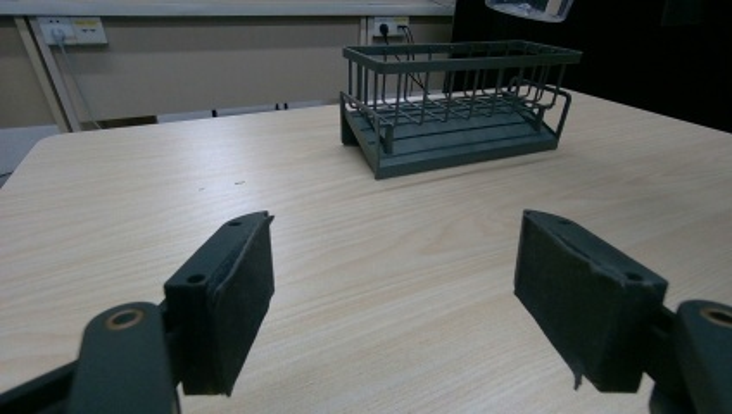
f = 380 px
the spot at x=183, y=61 vs the spot at x=344, y=307 farther: The spot at x=183, y=61
the spot at x=701, y=133 / the spot at x=479, y=319 distance: 0.52 metres
range the spot at x=52, y=154 to the spot at x=277, y=163: 0.24 metres
